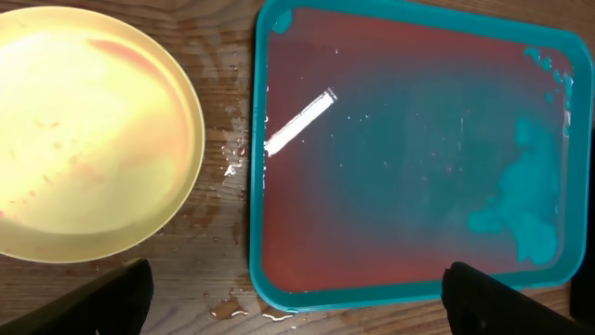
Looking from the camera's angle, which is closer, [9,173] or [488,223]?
[9,173]

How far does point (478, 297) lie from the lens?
7.8cm

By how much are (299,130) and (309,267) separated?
0.438ft

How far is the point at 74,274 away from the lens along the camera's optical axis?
24.8cm

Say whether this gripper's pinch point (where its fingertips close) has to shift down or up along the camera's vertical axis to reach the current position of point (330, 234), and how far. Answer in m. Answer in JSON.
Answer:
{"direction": "down", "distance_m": 0.032}

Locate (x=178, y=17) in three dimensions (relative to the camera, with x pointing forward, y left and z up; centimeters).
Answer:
(26.2, 10.5, 13.2)

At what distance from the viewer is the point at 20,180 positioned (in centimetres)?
22.8

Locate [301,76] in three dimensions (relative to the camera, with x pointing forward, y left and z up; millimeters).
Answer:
(289, -2, 88)

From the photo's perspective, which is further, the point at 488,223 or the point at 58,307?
the point at 488,223

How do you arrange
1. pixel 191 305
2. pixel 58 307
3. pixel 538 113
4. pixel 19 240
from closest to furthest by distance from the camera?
pixel 58 307
pixel 19 240
pixel 191 305
pixel 538 113

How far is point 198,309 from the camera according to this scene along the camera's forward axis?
27.3 cm

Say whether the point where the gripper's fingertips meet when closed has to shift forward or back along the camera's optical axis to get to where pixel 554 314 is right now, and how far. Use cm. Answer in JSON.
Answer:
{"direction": "back", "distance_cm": 3.2}

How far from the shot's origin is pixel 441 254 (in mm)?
335

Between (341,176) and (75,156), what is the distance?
0.23 metres

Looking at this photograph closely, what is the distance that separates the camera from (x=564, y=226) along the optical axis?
0.38m

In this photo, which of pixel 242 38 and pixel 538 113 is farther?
pixel 538 113

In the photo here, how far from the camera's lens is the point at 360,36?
302 millimetres

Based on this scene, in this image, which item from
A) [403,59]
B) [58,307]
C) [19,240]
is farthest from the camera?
[403,59]

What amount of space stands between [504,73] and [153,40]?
37.6 cm

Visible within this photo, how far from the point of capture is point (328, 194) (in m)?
0.30

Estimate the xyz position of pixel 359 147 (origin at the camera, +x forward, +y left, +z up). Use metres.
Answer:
(0.306, -0.061, 0.021)

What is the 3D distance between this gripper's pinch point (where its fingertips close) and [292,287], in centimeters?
21.3

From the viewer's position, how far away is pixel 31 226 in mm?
231

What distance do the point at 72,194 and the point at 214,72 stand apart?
0.15 meters

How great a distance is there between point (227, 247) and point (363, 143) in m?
0.17

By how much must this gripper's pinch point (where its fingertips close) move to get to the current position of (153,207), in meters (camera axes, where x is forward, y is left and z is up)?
(0.156, 0.120, 0.001)

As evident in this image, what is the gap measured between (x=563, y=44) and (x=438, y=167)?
0.23 m
